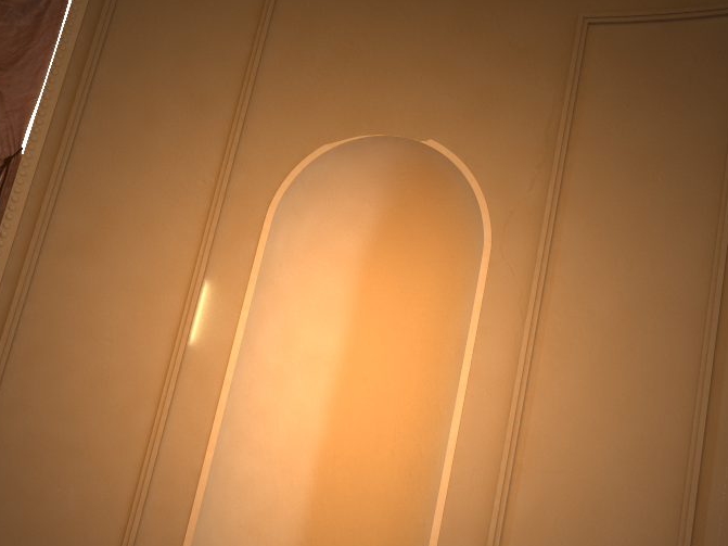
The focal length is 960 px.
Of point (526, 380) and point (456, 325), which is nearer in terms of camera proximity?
point (526, 380)

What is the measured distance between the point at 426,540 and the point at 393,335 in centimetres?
100

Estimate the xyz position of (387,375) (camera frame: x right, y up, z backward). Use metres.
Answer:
(0.11, -0.46, -4.29)

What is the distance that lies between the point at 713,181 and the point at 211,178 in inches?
79.4

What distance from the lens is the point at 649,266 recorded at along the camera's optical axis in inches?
146

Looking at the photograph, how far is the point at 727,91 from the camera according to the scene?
3.87 metres

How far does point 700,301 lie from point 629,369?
36cm

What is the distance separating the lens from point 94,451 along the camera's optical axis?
3704 mm

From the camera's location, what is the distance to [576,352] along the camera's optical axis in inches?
145

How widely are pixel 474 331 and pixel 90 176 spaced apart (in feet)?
5.60

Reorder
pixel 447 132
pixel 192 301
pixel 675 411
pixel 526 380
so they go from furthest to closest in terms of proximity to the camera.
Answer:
pixel 447 132
pixel 192 301
pixel 526 380
pixel 675 411

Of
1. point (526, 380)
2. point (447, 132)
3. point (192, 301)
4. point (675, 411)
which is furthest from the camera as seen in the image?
point (447, 132)

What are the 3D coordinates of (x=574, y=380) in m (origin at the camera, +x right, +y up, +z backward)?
(0.80, -0.41, -3.65)

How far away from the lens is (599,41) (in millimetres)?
4188

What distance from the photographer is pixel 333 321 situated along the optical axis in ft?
14.4

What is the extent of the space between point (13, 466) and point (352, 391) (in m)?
1.47

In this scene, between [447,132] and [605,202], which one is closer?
[605,202]

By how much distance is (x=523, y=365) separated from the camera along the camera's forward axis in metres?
3.71

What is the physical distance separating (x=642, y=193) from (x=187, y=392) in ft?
6.46

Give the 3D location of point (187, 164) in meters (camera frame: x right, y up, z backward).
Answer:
(-0.75, 0.46, -4.13)

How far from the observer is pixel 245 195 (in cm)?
412

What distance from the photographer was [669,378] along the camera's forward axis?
3514 mm

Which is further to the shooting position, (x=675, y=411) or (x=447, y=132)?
(x=447, y=132)
